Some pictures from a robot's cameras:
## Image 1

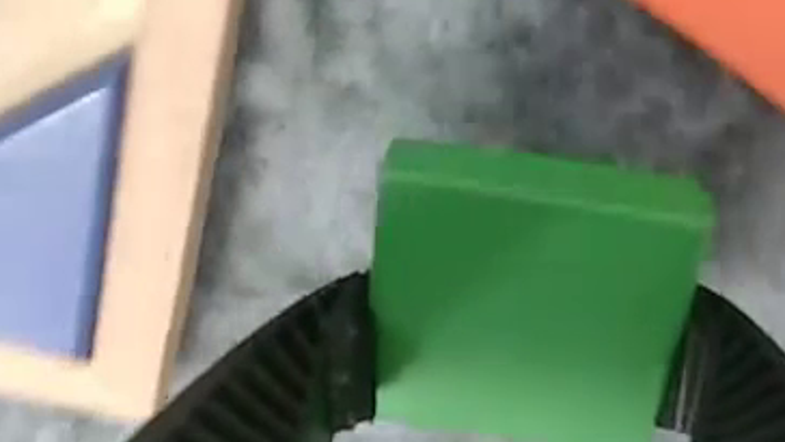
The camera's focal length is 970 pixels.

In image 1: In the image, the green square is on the right.
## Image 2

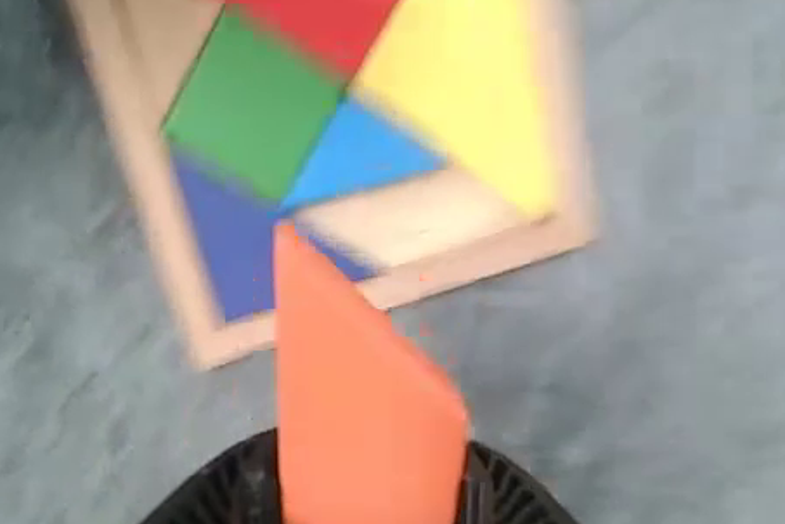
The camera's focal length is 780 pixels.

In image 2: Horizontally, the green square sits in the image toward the left.
